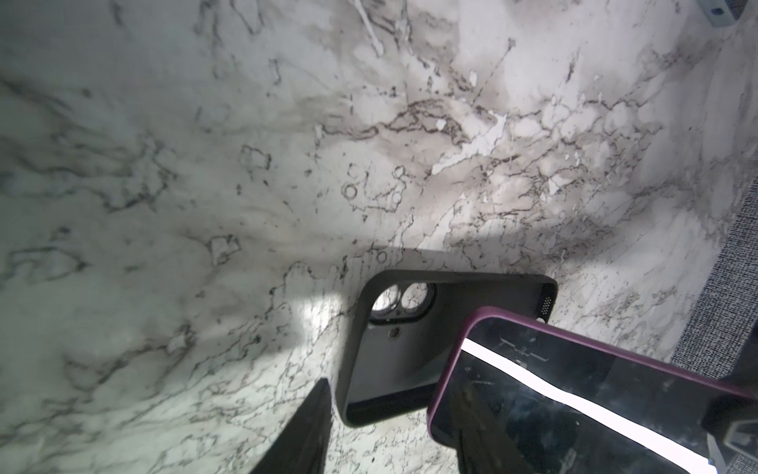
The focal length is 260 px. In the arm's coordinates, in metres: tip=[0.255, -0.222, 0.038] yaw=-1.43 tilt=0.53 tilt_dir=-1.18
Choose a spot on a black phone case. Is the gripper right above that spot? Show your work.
Black phone case: pixel (398, 344)
Spot straight below the gripper: (355, 346)
Error right in the picture ≈ 0.024 m
Error up in the picture ≈ -0.009 m
Picture right, in the arm's axes = (cos(yaw), sin(yaw)) = (cos(-1.43), sin(-1.43)) = (0.140, -0.990)
Picture up, in the arm's axes = (-sin(yaw), cos(yaw)) = (0.990, 0.140)
Move = error right × picture right + error up × picture up = 0.024 × (0.140, -0.990) + (-0.009) × (0.990, 0.140) = (-0.006, -0.025) m
Goal = tip + move = (0.255, -0.222) + (-0.006, -0.025) = (0.249, -0.247) m
Length of the move = √((-0.006)² + (-0.025)²) = 0.026 m
Lined up (within 0.02 m)? 0.026 ≥ 0.02, so no
